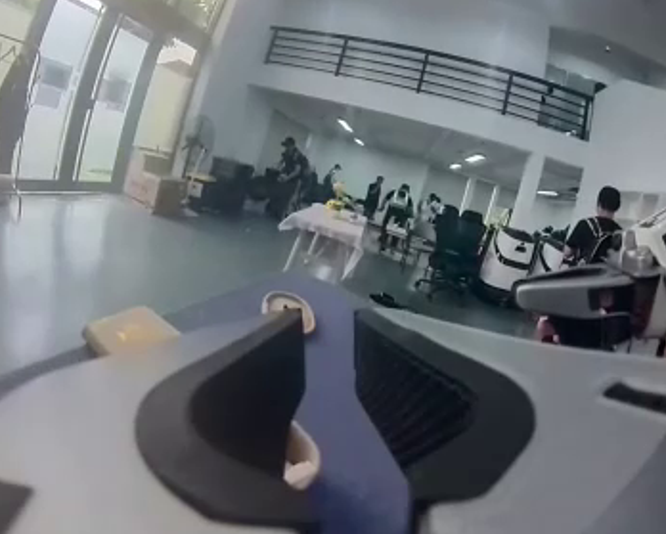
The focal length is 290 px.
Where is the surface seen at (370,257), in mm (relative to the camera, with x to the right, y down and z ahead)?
(639, -152, 5030)

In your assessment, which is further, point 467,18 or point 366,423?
point 467,18

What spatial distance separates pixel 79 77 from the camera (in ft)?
7.089

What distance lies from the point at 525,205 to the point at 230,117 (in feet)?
18.435

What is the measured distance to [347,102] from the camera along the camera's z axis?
4536 millimetres

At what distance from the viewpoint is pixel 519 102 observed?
4.018 metres

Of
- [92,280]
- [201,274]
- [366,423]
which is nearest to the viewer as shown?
[366,423]

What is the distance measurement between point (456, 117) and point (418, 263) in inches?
106.23

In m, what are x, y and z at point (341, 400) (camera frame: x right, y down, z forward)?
(0.020, 0.309, 0.679)

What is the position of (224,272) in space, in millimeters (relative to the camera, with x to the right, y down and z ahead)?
(-1076, 90, 2867)

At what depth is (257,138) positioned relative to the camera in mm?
5903

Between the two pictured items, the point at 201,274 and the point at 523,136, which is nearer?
the point at 201,274

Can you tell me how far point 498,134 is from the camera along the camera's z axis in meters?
4.120

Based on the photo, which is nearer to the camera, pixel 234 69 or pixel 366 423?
pixel 366 423

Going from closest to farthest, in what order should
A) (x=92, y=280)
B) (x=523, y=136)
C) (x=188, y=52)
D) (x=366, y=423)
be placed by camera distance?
(x=366, y=423), (x=92, y=280), (x=188, y=52), (x=523, y=136)

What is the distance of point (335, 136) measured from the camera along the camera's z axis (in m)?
6.608

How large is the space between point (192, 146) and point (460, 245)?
14.207 feet

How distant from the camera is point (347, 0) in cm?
401.9

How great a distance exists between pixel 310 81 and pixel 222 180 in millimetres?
2498

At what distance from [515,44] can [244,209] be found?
20.120ft

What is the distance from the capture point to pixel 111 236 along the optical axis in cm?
253.1

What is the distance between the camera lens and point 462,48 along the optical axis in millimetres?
3890

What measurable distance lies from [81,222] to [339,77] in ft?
15.116
